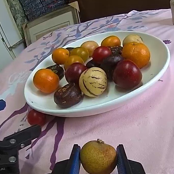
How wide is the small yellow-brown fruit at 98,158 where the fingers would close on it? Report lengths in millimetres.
I'd say 28mm.
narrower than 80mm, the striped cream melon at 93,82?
yep
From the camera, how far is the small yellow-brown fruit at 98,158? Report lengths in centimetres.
That's 10.3cm.
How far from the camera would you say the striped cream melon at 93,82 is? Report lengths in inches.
Approximately 7.9in.
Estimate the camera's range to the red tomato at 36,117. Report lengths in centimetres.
Close to 21.4cm.
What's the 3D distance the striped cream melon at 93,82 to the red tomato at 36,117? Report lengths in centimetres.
~9.7cm
